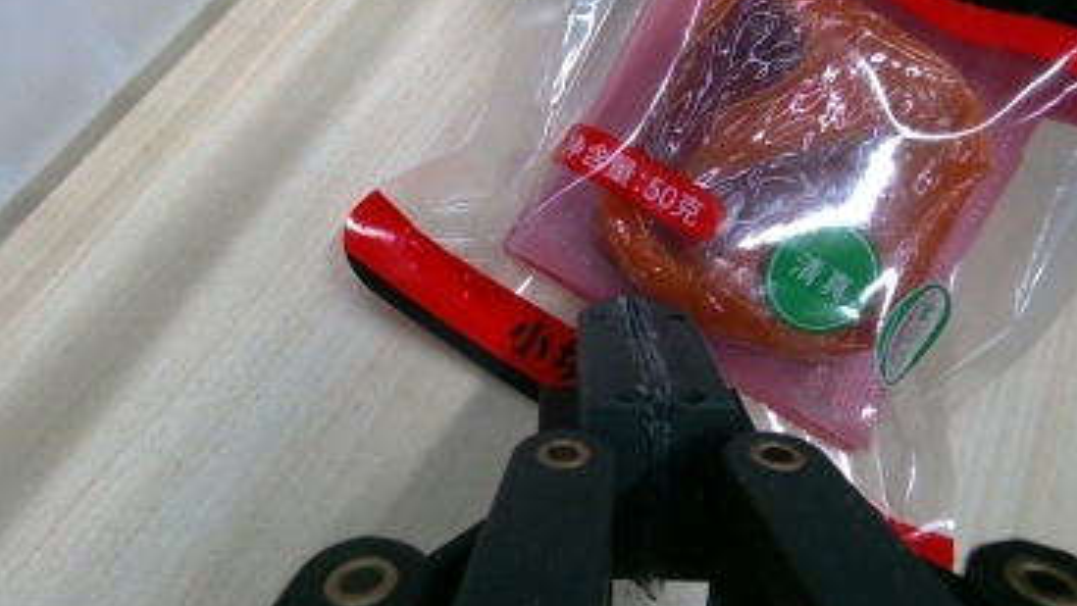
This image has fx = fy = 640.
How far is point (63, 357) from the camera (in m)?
0.103
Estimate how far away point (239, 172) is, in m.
0.117
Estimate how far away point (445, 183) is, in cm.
12.3
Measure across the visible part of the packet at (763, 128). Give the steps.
Real size ≈ 13.3 cm
Edge pixels: (522, 0), (1068, 290)
Size in pixels = √((1068 - 522)² + (290 - 0)²) = 618 px
